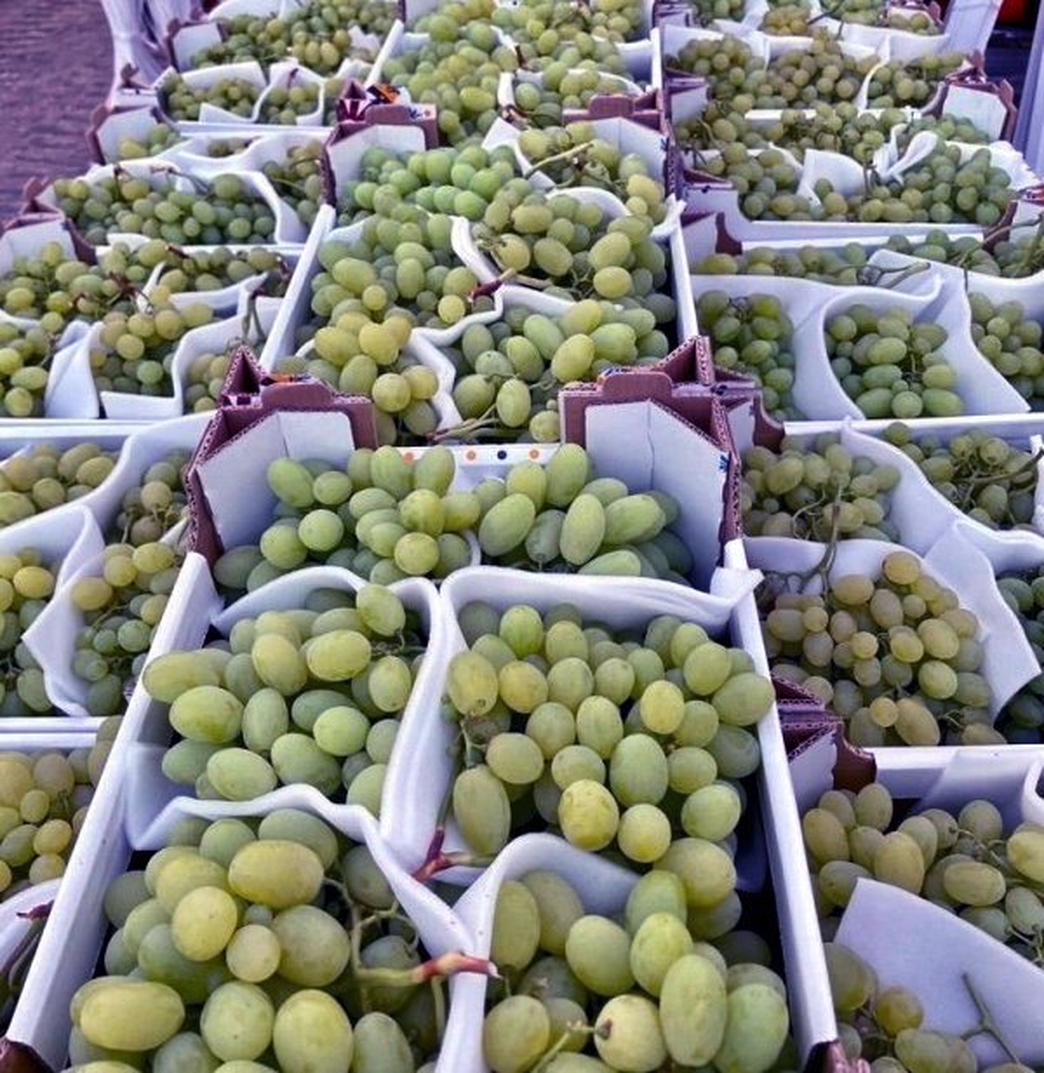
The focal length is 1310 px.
Between the purple cardboard corner piece near 253,416 and the grape stem near 985,1021, the one that comes first in depth is the grape stem.
The direct distance between the grape stem near 985,1021 and the purple cardboard corner piece near 253,416 works out to 46.5 cm.
